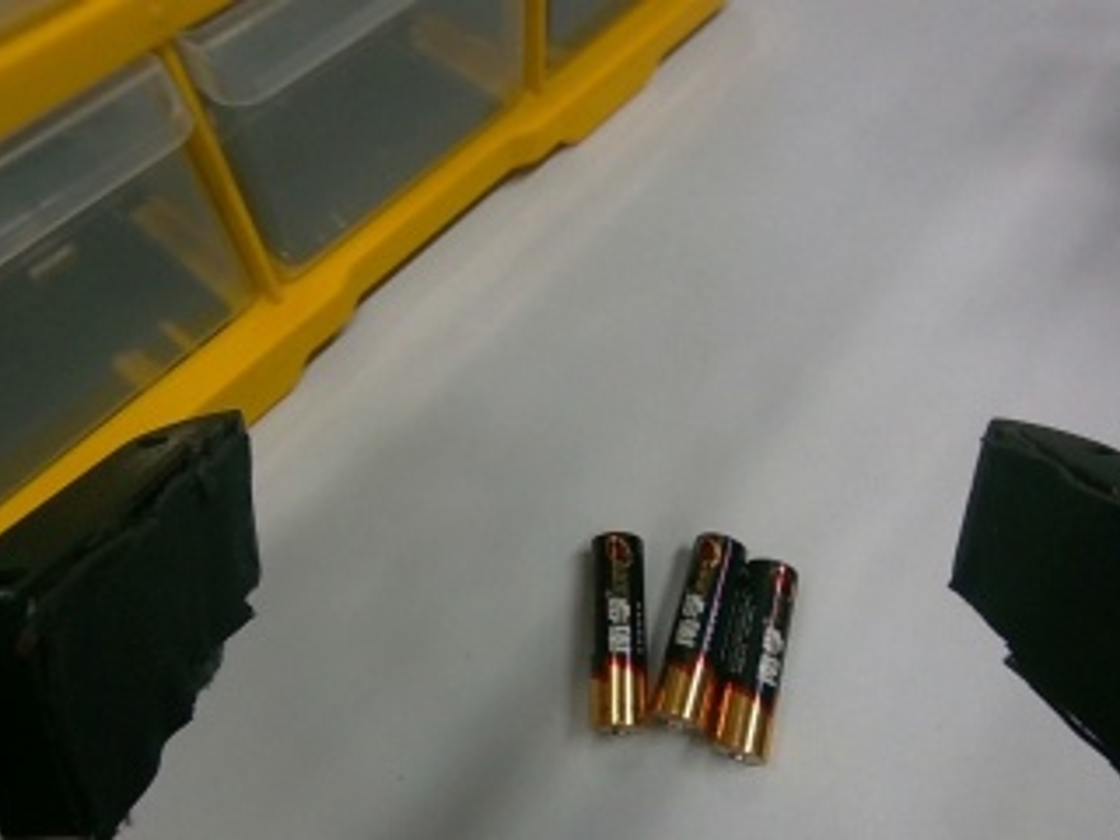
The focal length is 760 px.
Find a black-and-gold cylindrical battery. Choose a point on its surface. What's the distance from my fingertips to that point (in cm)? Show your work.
Where the fingertips would meet: at (599, 471), depth ≈ 11.4 cm
Black-and-gold cylindrical battery: at (621, 659), depth ≈ 18.4 cm
Forward = object depth - fingertip depth = 18.4 - 11.4 = 7.0 cm
Right of the fingertips ≈ 1.1 cm
Down from the fingertips ≈ 5.1 cm
Total distance = sqrt(forward^2 + right^2 + down^2) = sqrt(7.0^2 + 1.1^2 + 5.1^2) = 8.7 cm
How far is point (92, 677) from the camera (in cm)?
6.3
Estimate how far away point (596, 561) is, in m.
0.199
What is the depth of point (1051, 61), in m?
0.321
